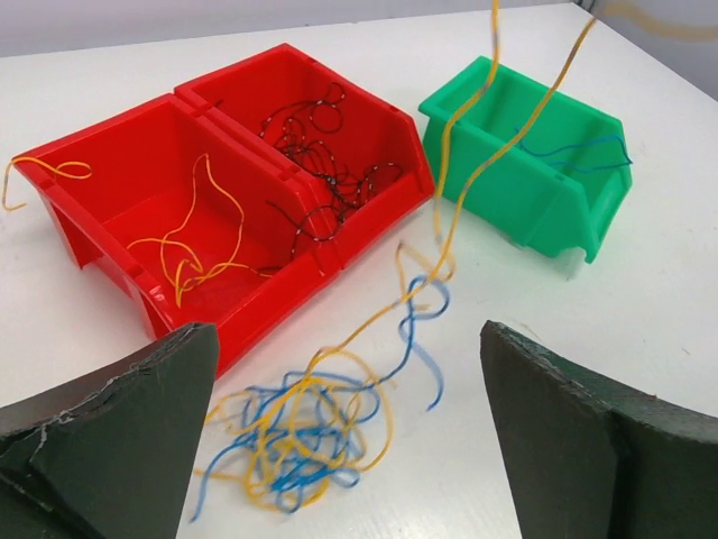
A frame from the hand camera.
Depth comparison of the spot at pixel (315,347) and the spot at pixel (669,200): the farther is the spot at pixel (669,200).
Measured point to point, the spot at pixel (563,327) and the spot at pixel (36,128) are 47.9 centimeters apart.
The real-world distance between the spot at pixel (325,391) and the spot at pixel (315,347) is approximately 3.3 centimeters.
